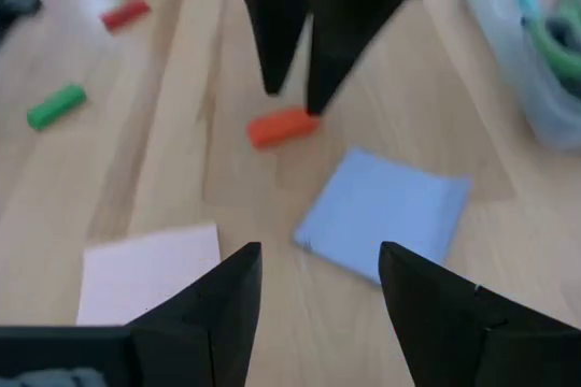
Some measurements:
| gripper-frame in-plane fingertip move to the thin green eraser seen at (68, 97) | left by 19.0 cm and up by 3.2 cm |
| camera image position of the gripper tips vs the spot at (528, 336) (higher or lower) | higher |
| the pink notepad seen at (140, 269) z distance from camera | 18.7 cm |
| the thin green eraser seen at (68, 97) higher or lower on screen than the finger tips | higher |
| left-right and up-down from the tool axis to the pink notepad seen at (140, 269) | left by 8.9 cm and down by 4.7 cm |
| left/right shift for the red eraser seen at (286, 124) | left by 1.1 cm |
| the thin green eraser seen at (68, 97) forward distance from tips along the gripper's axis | 19.7 cm |
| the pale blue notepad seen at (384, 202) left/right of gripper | right |
